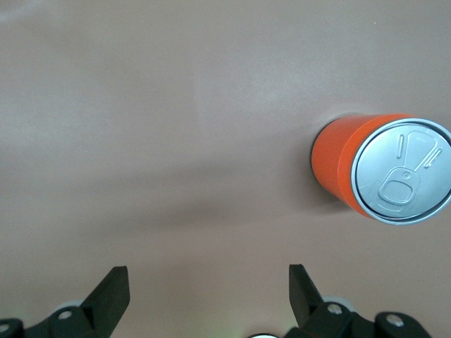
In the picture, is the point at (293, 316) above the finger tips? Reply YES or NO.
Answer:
NO
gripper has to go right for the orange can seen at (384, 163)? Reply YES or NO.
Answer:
YES
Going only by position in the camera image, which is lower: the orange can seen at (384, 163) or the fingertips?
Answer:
the fingertips
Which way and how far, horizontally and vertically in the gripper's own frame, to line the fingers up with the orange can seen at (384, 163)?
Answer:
253 millimeters to the right, 40 millimeters up
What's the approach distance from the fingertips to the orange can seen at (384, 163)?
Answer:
254 millimeters
